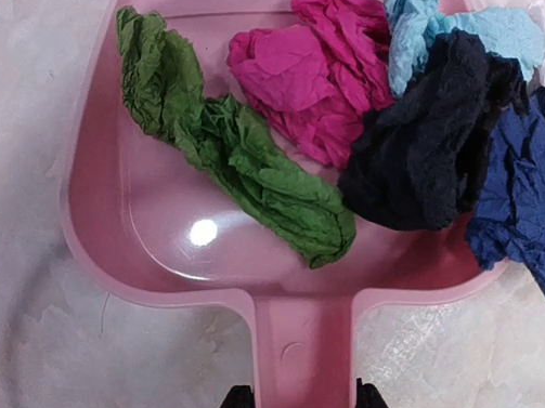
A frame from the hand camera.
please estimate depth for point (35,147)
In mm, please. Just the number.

133

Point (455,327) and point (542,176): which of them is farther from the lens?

point (455,327)

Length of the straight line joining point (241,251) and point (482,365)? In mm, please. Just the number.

98

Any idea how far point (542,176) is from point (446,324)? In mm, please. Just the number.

61

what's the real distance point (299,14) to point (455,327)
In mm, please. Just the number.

122

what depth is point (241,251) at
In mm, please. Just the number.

120

